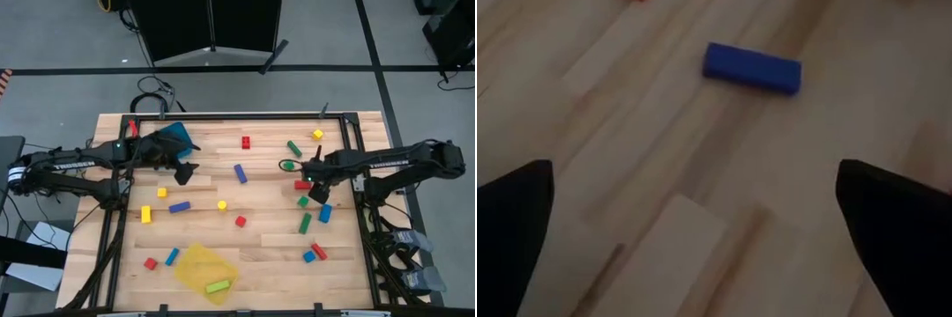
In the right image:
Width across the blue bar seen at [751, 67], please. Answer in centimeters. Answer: 2.8 centimeters
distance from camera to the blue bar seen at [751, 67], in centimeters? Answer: 31.7 centimeters
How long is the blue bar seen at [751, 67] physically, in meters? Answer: 0.076 meters
